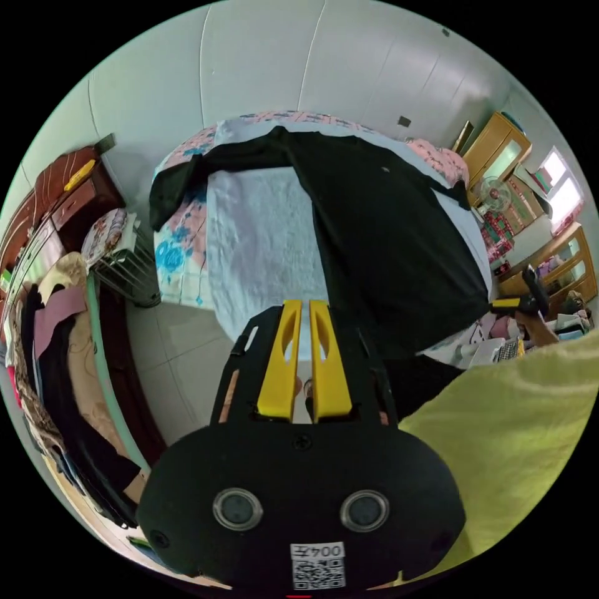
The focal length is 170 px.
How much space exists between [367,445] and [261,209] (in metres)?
0.460

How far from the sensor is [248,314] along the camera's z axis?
0.329m

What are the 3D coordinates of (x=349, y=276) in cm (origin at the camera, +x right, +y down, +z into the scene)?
(10.5, -6.6, 39.1)

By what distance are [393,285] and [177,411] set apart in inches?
64.73

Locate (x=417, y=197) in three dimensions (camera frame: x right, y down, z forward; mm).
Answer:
(466, -436, 546)

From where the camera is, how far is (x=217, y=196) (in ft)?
1.210

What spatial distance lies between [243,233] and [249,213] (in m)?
0.059

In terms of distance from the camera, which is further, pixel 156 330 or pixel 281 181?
pixel 156 330

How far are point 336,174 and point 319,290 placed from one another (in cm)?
41.4

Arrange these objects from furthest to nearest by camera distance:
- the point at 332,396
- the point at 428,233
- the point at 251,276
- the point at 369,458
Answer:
the point at 428,233 > the point at 251,276 > the point at 332,396 > the point at 369,458

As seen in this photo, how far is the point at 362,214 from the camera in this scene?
1.452 ft

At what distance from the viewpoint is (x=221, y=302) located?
0.323 m

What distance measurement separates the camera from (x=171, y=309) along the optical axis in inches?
51.43

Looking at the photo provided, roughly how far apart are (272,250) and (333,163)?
42.7 centimetres

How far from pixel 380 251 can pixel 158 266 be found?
1.857 ft

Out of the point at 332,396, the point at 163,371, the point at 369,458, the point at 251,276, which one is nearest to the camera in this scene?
the point at 369,458

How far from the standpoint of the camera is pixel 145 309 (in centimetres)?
125.7

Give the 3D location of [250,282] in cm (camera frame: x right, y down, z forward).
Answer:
(-10.3, -4.4, 33.9)

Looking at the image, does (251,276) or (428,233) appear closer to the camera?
(251,276)

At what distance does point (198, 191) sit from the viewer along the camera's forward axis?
0.391 metres

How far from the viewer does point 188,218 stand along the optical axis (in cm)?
36.3

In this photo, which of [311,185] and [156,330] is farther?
[156,330]

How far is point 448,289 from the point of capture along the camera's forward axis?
429 mm
